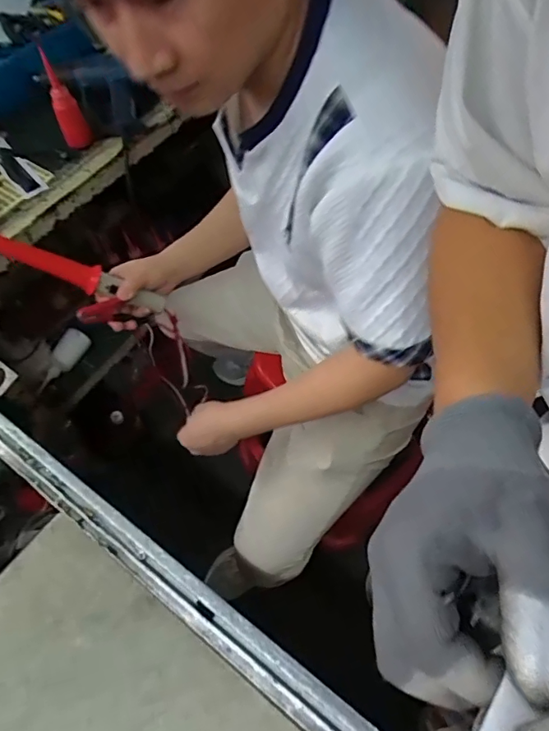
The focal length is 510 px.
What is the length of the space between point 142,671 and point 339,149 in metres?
0.528

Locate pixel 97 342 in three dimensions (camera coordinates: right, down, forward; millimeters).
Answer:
(-421, -54, 1205)

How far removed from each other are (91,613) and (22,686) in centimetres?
8.7

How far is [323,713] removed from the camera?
1.583 feet

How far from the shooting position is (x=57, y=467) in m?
0.631

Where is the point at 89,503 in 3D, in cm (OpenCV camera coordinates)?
(-22.1, 16.6, 60.7)

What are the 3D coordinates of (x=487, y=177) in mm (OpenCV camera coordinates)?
(133, -118, 317)

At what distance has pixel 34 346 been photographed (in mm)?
1095

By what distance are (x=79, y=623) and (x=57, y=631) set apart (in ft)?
0.077

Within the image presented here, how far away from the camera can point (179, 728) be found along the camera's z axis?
1.581 feet

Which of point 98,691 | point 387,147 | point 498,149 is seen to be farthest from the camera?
point 98,691

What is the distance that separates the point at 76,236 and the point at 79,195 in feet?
0.564

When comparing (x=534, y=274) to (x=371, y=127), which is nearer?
(x=534, y=274)

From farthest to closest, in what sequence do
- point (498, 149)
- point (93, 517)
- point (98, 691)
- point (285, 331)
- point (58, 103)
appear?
1. point (58, 103)
2. point (285, 331)
3. point (93, 517)
4. point (98, 691)
5. point (498, 149)

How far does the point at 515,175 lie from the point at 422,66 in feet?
0.632

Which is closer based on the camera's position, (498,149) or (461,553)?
(461,553)

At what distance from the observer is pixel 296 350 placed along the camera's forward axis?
0.767 m

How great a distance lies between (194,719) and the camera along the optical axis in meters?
0.486

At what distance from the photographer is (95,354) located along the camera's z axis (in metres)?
1.219

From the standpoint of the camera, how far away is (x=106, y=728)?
0.487 meters

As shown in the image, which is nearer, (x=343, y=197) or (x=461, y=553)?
(x=461, y=553)

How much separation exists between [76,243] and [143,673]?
0.872 m

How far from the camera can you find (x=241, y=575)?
113.6 centimetres
